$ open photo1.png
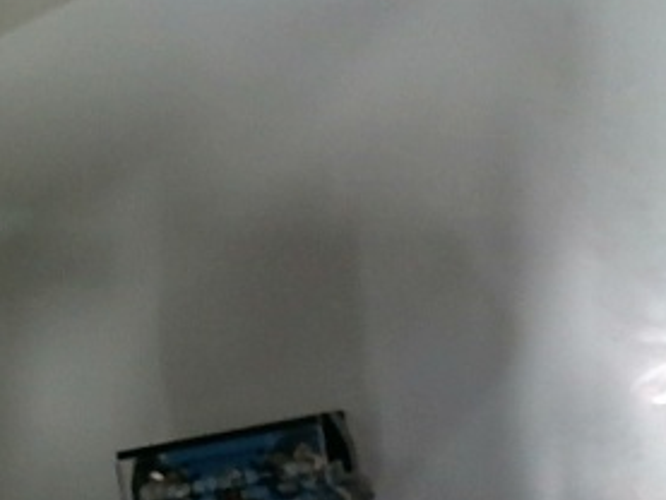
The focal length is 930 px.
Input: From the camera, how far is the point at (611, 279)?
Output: 16.3 cm
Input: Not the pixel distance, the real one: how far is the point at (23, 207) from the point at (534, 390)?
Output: 10.0 cm
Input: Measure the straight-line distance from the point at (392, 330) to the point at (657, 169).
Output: 5.5 cm
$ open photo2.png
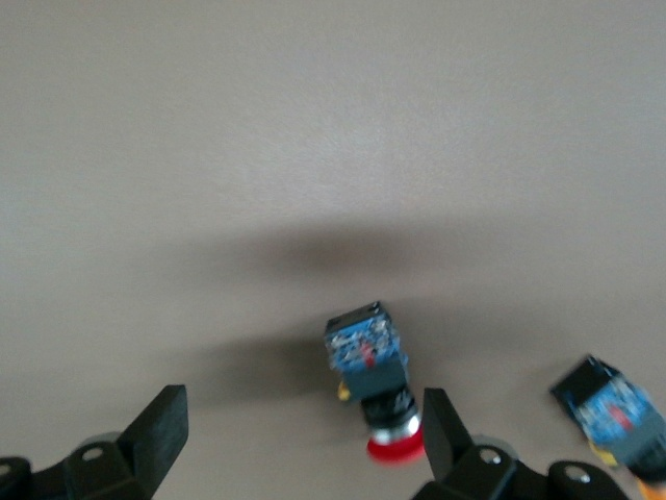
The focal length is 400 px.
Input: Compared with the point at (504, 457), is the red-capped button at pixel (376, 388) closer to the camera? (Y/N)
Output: N
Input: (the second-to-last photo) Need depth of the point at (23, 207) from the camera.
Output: 18.0 cm
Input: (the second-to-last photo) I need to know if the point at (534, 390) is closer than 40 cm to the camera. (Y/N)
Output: Y
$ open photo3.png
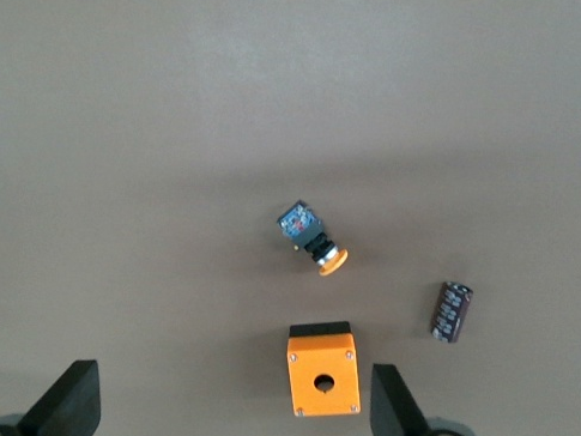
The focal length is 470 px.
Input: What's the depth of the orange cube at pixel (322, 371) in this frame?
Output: 49.3 cm
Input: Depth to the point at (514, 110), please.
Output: 48.1 cm
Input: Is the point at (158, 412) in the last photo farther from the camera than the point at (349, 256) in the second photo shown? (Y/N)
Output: Y
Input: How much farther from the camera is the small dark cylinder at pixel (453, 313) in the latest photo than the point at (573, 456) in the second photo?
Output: 27.2 cm
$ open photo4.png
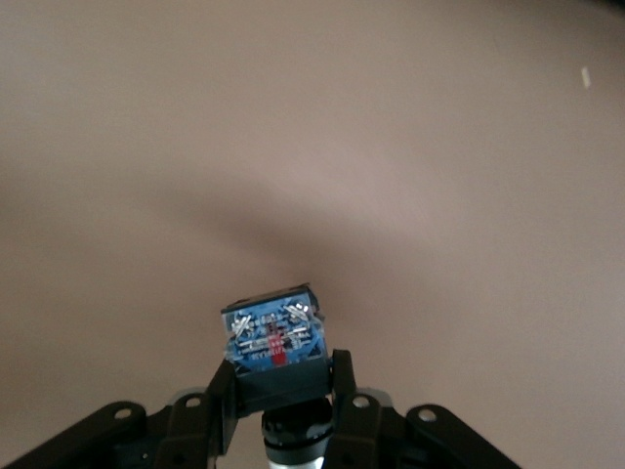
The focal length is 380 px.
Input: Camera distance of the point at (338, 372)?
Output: 13.7 cm
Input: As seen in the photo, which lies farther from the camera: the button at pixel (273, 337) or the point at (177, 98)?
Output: the point at (177, 98)
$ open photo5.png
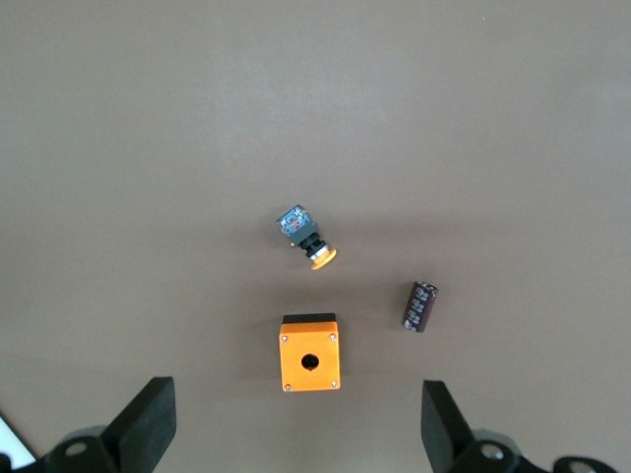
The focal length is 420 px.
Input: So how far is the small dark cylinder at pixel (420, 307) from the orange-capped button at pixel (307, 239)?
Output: 17.0 cm
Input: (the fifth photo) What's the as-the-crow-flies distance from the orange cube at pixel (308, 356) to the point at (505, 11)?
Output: 48.6 cm
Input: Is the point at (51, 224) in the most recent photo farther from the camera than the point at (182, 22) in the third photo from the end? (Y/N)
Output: Y
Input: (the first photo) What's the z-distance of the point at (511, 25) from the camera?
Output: 16.9 cm
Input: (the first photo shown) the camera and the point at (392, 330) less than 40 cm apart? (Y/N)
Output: Y
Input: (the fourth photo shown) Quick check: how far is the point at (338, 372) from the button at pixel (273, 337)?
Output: 2.7 cm
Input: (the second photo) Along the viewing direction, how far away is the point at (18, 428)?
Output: 24.3 cm
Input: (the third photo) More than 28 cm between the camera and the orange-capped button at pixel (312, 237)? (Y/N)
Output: Y
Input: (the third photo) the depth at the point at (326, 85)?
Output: 48.0 cm
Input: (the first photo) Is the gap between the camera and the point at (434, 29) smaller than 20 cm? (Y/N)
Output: Y
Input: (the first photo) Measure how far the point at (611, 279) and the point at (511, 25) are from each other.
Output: 4.9 cm
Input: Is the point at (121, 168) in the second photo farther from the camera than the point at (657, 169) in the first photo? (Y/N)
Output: Y
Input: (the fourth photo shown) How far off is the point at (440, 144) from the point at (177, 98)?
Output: 23.3 cm
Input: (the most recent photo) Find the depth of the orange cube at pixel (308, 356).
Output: 53.4 cm
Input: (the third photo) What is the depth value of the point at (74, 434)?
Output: 13.2 cm
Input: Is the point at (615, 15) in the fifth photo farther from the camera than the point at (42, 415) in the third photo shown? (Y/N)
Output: Y
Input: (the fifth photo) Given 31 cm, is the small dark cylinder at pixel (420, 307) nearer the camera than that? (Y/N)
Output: N
